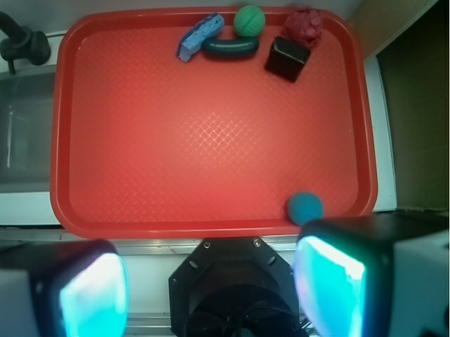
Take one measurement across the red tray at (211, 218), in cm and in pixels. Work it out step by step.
Real span ~ 40.8 cm
Opposite edges: (53, 126), (369, 118)
Span in the image = sqrt((369 - 53)**2 + (126 - 118)**2) = 316 px
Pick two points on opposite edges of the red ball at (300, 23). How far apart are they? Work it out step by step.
Real span ~ 4.7 cm
Opposite edges: (287, 18), (321, 33)
Span in the image = sqrt((321 - 287)**2 + (33 - 18)**2) = 37 px
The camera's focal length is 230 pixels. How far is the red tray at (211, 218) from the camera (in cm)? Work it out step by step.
Depth = focal length * real span / span in the image = 230 * 40.8 / 316 = 29.7 cm
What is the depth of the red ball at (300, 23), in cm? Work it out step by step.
Depth = focal length * real span / span in the image = 230 * 4.7 / 37 = 29.2 cm
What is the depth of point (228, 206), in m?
0.29
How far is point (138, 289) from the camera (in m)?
0.28
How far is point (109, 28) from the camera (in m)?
0.30
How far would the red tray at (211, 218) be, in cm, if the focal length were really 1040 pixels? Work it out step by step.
Depth = focal length * real span / span in the image = 1040 * 40.8 / 316 = 134.3 cm
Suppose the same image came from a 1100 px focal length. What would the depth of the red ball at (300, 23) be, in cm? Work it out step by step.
Depth = focal length * real span / span in the image = 1100 * 4.7 / 37 = 139.7 cm
